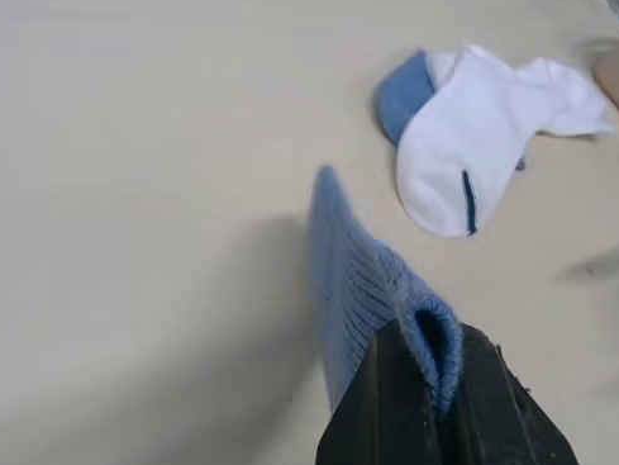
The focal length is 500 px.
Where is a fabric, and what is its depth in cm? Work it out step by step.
Position in the image: (470, 133)
Edge pixels: (432, 54), (515, 168)
Apparent size = √((515 − 432)² + (168 − 54)²) = 141 px
Real size ≈ 10.4 cm
Depth = focal length × real size ÷ apparent size = 500 × 10.4 ÷ 141 = 36.9 cm
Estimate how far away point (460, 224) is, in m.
0.315
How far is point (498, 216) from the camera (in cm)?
33.9
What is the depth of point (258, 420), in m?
0.202
